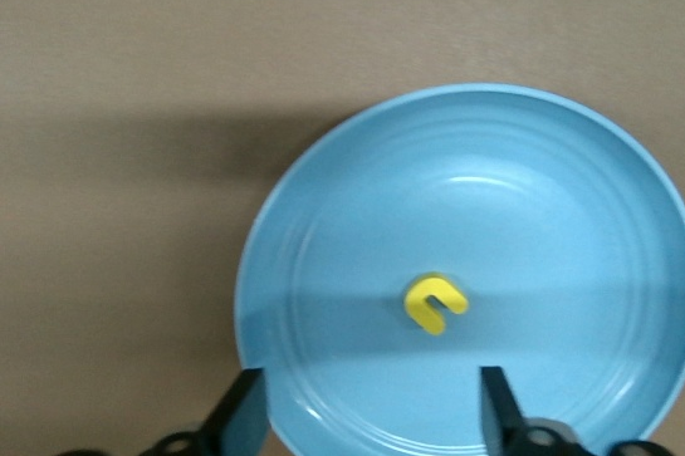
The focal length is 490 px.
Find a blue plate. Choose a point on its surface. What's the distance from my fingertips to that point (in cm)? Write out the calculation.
Where the fingertips would meet: pixel (372, 383), depth ~ 16.4 cm
Blue plate: pixel (504, 189), depth ~ 21.0 cm
Forward = object depth - fingertip depth = 21.0 - 16.4 = 4.6 cm
Right of the fingertips ~ 5.4 cm
Down from the fingertips ~ -6.7 cm
Distance = sqrt(forward**2 + right**2 + down**2) = sqrt(4.6**2 + 5.4**2 + (-6.7)**2) = 9.8 cm
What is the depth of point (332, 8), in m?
0.196
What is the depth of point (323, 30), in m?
0.198
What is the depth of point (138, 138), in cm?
20.5
